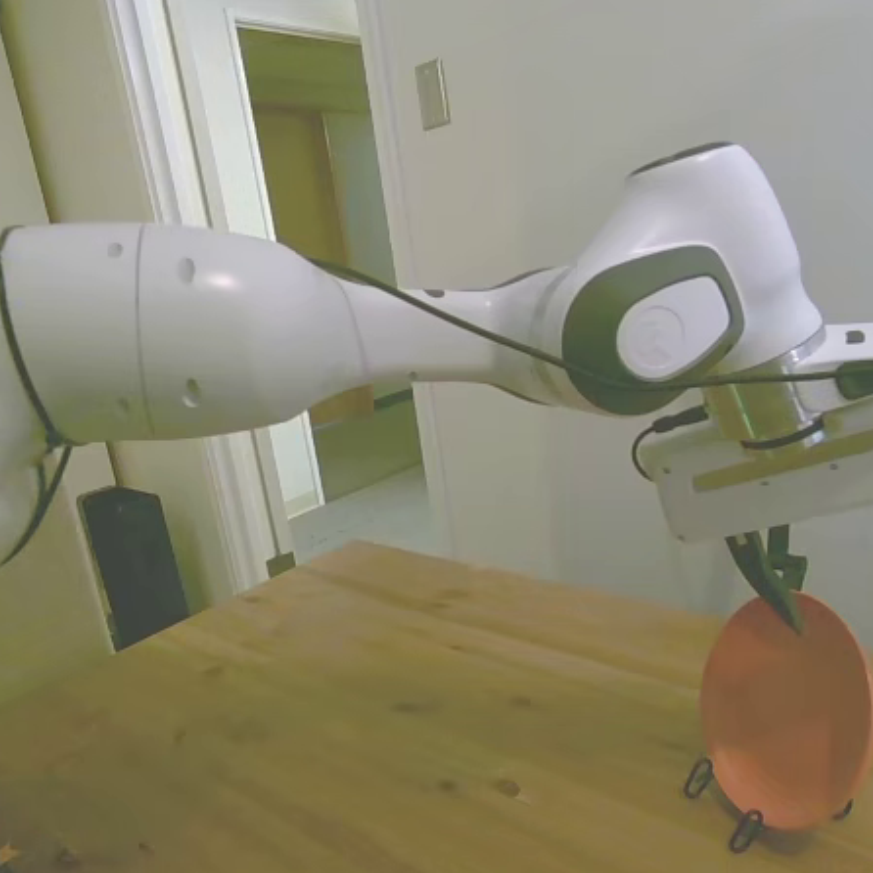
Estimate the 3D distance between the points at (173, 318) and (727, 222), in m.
0.300
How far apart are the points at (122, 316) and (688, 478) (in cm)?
37.5
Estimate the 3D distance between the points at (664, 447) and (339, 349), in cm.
23.9
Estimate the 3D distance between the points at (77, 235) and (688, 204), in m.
0.315
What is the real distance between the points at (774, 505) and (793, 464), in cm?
3.4
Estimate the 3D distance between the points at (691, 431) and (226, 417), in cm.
31.8
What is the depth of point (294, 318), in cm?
37.8
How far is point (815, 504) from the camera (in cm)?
50.9
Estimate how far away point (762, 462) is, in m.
0.514
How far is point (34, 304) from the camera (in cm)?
33.6
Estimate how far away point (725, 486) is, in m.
0.530
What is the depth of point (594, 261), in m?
0.431
